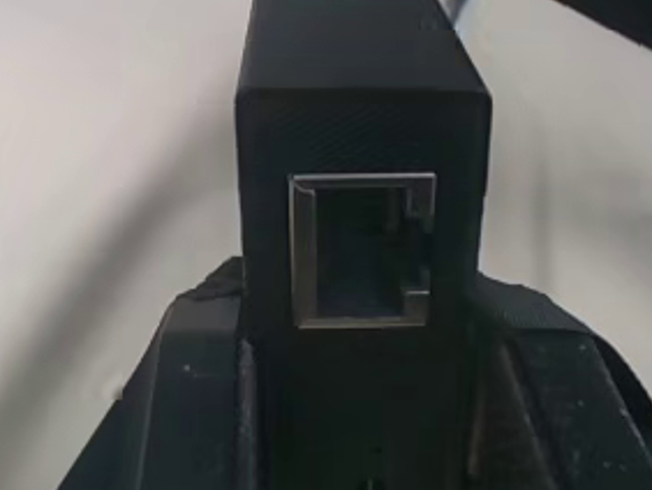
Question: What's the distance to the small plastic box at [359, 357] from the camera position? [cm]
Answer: around 8.1 centimetres

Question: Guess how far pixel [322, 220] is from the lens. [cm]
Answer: around 7.7 centimetres

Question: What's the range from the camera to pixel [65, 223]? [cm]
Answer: around 23.9 centimetres

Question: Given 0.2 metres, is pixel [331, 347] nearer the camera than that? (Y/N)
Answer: Y

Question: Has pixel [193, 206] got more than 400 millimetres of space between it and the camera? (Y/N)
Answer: N

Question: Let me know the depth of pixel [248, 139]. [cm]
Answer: around 7.5 centimetres

